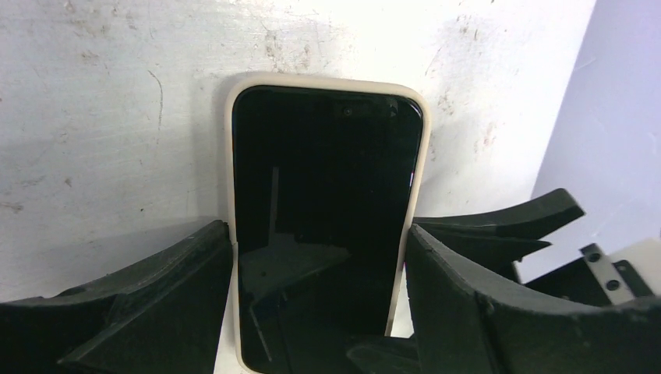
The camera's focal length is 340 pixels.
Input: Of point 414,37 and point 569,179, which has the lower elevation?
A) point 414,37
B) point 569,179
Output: A
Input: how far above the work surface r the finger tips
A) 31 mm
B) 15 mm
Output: A
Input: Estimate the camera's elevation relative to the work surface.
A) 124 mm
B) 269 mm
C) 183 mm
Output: A
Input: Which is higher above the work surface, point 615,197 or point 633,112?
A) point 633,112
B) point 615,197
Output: B
